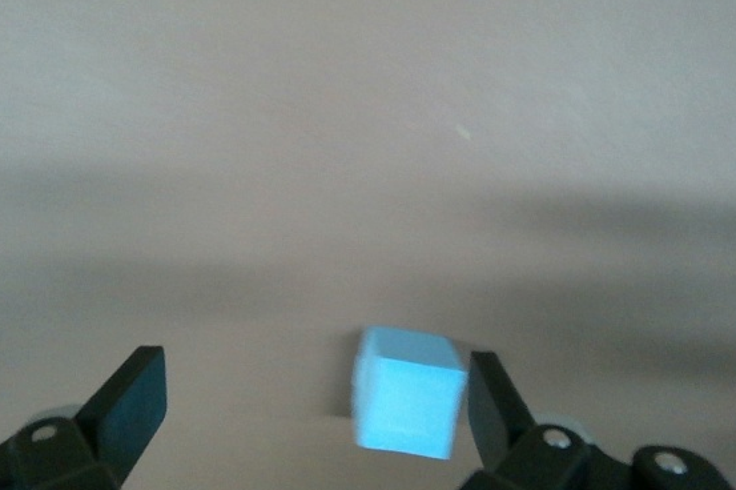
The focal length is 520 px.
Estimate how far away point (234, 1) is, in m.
0.35
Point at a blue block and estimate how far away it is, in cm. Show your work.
Location: (409, 392)
Opposite edges: (397, 452), (416, 332)
Size in pixels = √((416 - 397)² + (452 - 332)²) = 121 px
Physical size ≈ 7.8 cm
Distance from the camera = focal length × physical size / size in pixels = 520 × 7.8 / 121 = 33.5 cm
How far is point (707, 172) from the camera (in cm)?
36.9
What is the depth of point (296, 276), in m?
0.37
